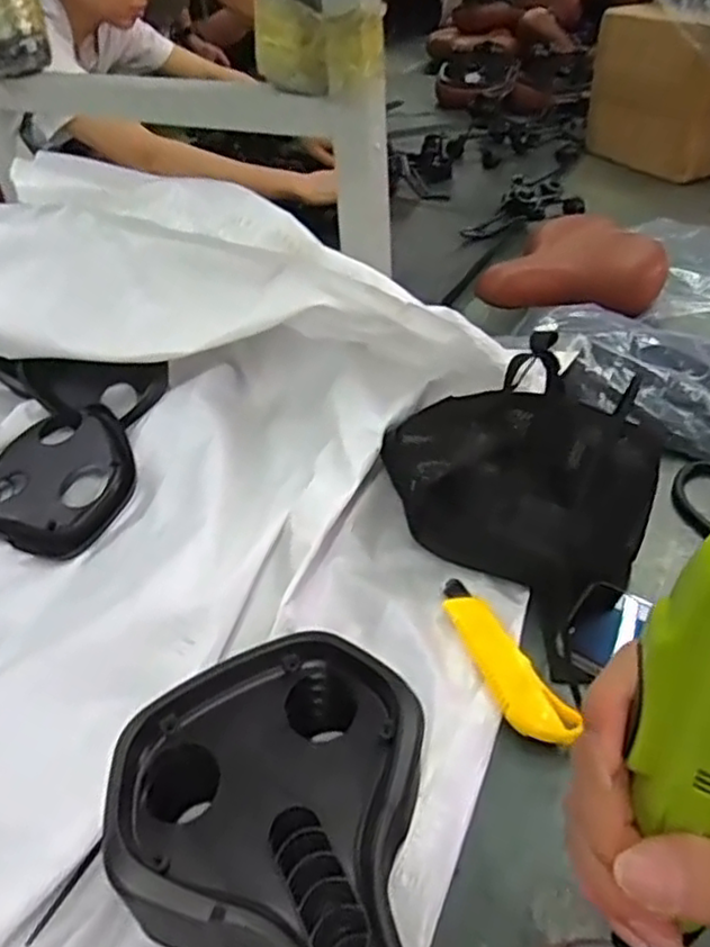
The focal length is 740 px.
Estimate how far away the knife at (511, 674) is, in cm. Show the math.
Edge pixels: (443, 592), (570, 746)
Real size across the view ~ 14.5 cm
Size in pixels = sqrt((570 - 443)**2 + (746 - 592)**2) = 200 px
Depth = focal length * real size / size in pixels = 740 * 14.5 / 200 = 53.6 cm
